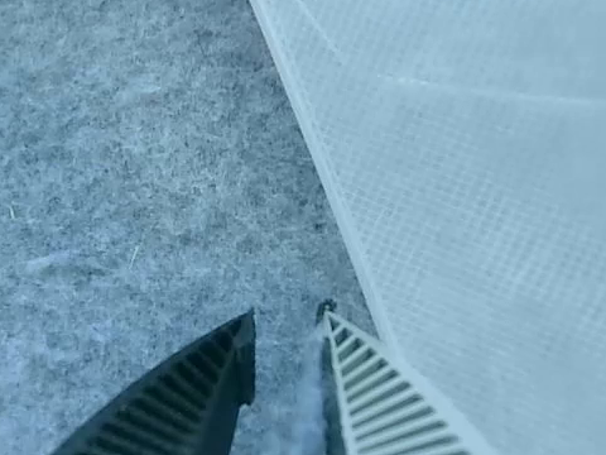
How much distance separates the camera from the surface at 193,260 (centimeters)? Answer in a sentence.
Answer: The surface at 193,260 lies at roughly 16.4 centimetres from the camera.
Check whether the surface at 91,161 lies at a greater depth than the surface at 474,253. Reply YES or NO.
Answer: YES
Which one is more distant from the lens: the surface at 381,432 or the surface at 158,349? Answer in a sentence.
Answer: For the surface at 381,432 versus the surface at 158,349, the deeper object is the surface at 158,349.
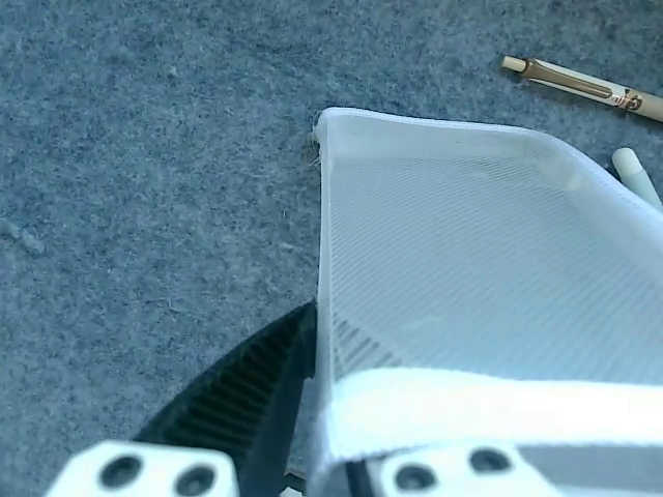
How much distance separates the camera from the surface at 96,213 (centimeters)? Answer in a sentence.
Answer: The surface at 96,213 lies at roughly 26.8 centimetres from the camera.
